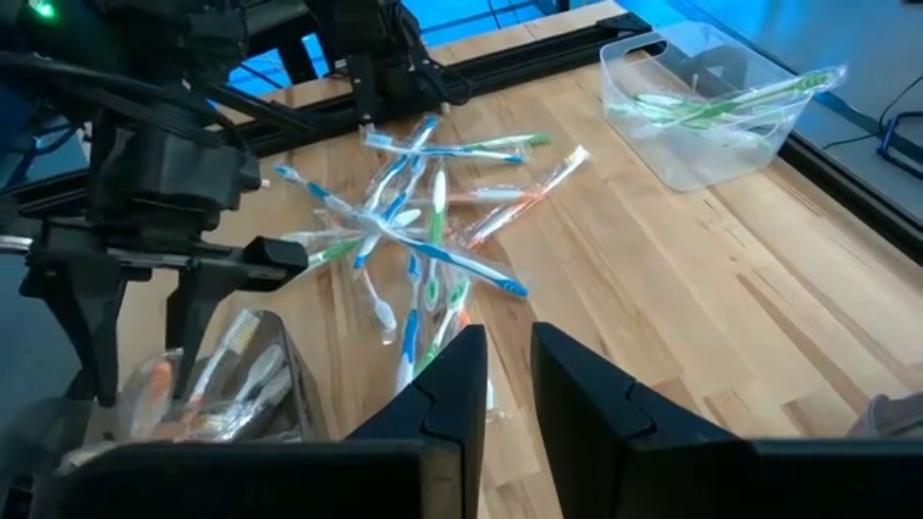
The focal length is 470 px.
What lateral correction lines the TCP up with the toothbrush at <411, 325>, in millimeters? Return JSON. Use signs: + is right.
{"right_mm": -63}

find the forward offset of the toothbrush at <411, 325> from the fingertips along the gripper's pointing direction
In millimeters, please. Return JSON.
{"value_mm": 269}

